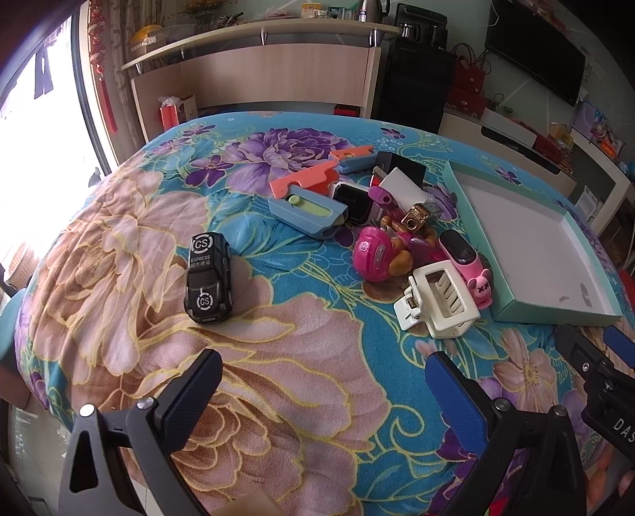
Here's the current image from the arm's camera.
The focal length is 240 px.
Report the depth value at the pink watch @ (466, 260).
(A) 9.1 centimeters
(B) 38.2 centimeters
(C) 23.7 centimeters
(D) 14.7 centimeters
(D) 14.7 centimeters
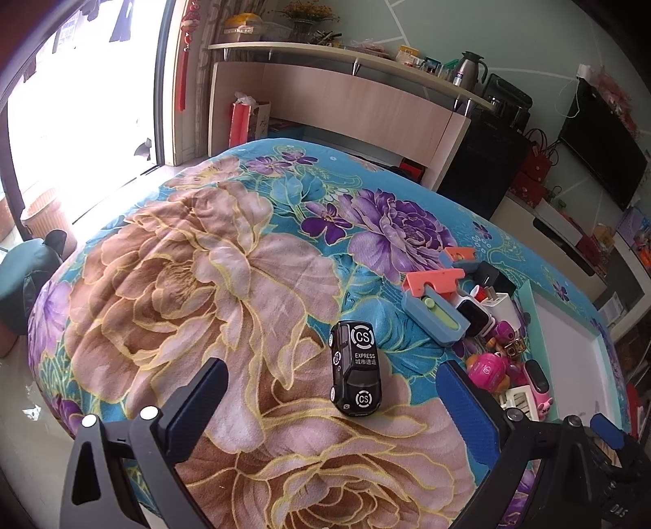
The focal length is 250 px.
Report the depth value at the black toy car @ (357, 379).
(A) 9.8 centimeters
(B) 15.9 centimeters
(B) 15.9 centimeters
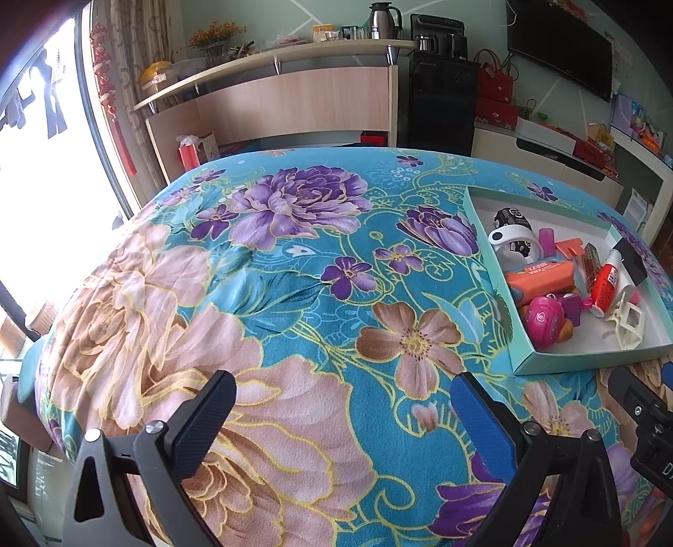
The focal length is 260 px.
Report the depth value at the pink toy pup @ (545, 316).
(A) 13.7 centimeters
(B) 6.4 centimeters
(A) 13.7 centimeters
